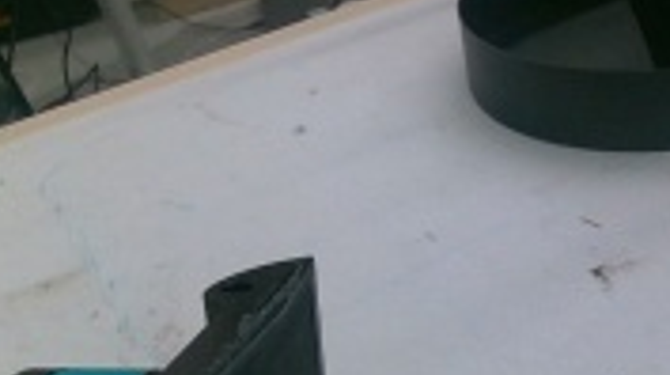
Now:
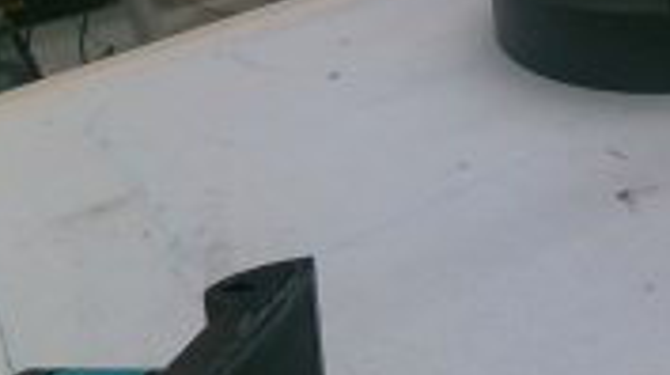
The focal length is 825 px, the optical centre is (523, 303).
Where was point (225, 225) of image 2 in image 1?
[178, 304]
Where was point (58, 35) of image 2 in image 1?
[42, 53]
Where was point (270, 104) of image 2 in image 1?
[232, 162]
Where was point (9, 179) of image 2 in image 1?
out of view
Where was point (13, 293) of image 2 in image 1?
out of view
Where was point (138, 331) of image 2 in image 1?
out of view
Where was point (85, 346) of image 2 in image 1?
out of view
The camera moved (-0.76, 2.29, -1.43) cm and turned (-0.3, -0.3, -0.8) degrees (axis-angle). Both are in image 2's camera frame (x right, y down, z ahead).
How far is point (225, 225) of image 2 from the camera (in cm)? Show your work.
In image 1: (178, 304)
Lens distortion: small
With the camera's turn undone = (178, 304) rotated by (0.3, 0.3, 0.8) degrees = (183, 295)
Parallax in y = 295 - 225 = 70 px
Pixels from centre = 295 - 303 = -8 px
Depth = (focal length * move down - pixels from centre * move ahead) / parallax = (825 * 2.29 - (-8) * (-1.43)) / 70 = (1889.25 - 11.44) / 70 = 1877.81 / 70 = 26.8 cm
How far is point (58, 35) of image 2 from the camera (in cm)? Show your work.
In image 1: (42, 53)
Lens distortion: small
With the camera's turn undone = (42, 53) rotated by (0.3, 0.3, 0.8) degrees = (51, 42)
Parallax in x = 51 - 58 = -7 px, too small to triangulate
Estimated depth ~ 226.6 cm
